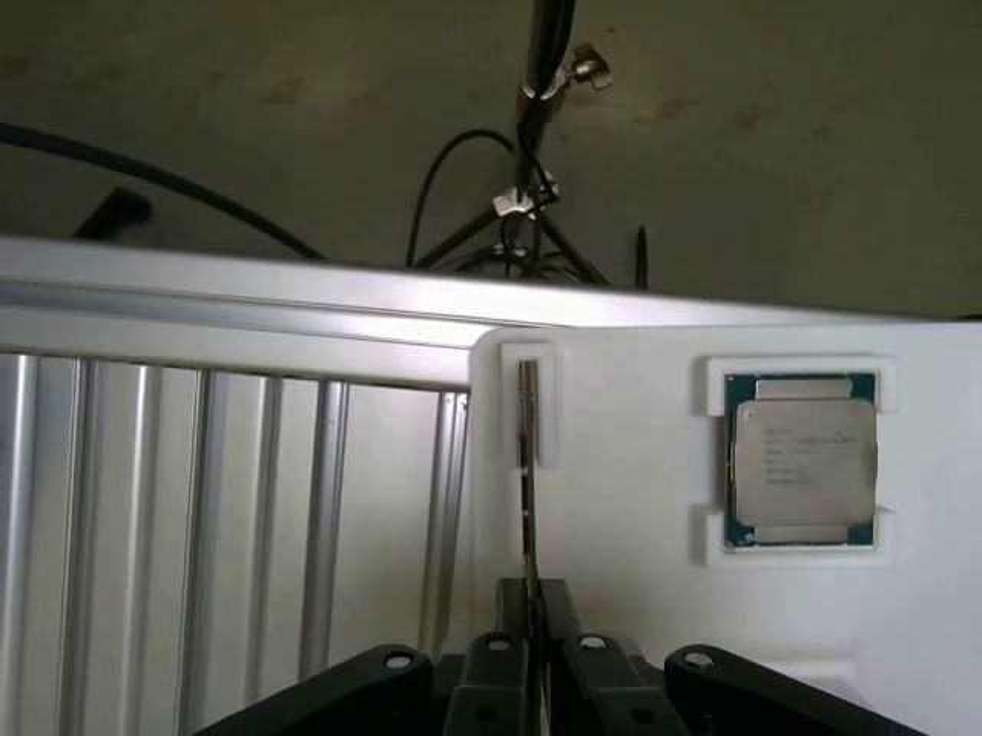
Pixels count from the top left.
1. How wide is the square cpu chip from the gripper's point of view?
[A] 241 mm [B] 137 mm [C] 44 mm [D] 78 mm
C
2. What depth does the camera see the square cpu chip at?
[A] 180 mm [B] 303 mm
A
